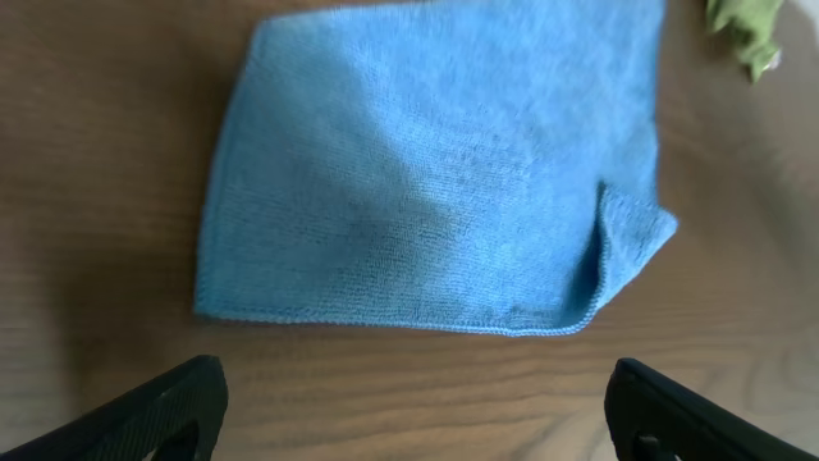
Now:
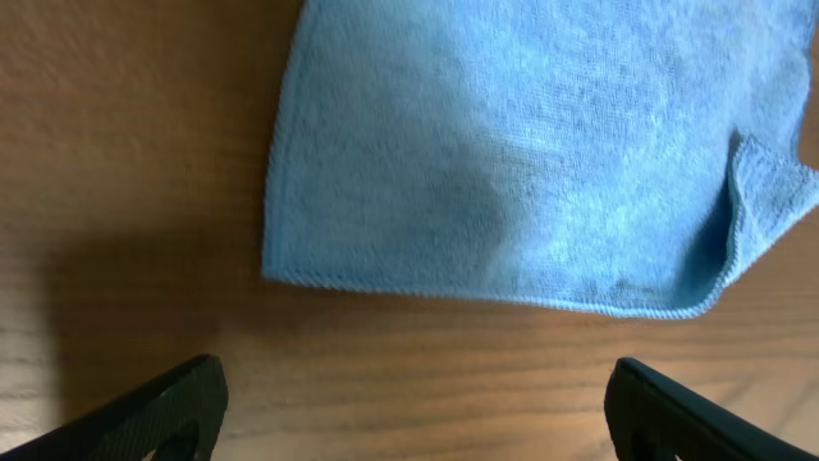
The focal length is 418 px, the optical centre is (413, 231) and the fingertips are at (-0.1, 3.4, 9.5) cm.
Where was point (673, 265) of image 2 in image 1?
[560, 292]
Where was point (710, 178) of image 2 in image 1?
[582, 219]
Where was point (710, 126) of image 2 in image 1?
[574, 177]
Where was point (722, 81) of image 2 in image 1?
[578, 143]
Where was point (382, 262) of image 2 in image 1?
[300, 297]
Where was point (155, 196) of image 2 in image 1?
[109, 245]
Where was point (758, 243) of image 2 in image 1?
[626, 270]
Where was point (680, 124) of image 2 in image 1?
[545, 177]
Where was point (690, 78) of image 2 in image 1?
[550, 142]
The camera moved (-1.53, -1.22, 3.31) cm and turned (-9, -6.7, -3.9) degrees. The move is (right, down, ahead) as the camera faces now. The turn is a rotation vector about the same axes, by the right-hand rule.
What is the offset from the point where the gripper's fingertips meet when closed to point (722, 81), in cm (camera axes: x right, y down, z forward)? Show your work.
Same point in image 1: (578, 143)
Lens distortion: small
Corrected for the turn = (578, 143) rotated by (9, 6.7, 3.9) degrees = (656, 79)
Disparity in x = 656 - 722 = -66 px
Pixels from centre = 656 - 413 = 243 px
Depth = (focal length * move right - pixels from centre * move ahead) / disparity = (418 * (-1.53) - 243 * 3.31) / (-66) = (-639.54 - 804.33) / (-66) = -1443.87 / (-66) = 21.9 cm
Right of the camera ~ 16.5 cm
Down from the camera ~ -7.9 cm
From the fingertips = (right, down, depth) - fingertips = (16.5, -7.9, 21.9) - (-0.1, 3.4, 9.5) = (16.6, -11.3, 12.4) cm
Between the fingers? no
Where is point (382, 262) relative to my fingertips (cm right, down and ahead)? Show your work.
Same point in image 1: (300, 297)
Lens distortion: small
Corrected for the turn = (300, 297) rotated by (9, 6.7, 3.9) degrees = (350, 224)
Disparity in y = 224 - 262 = -38 px
Pixels from centre = 224 - 231 = -7 px
Depth = (focal length * move down - pixels from centre * move ahead) / disparity = (418 * (-1.22) - (-7) * 3.31) / (-38) = (-509.96 - (-23.17)) / (-38) = -486.79 / (-38) = 12.8 cm
Right of the camera = (x - centre x) * depth / focal length = (382 - 413) * 12.8 / 418 = -0.9 cm
Down from the camera = (y - centre y) * depth / focal length = (262 - 231) * 12.8 / 418 = 0.9 cm
From the fingertips = (right, down, depth) - fingertips = (-0.9, 0.9, 12.8) - (-0.1, 3.4, 9.5) = (-0.8, -2.5, 3.3) cm
Between the fingers? no
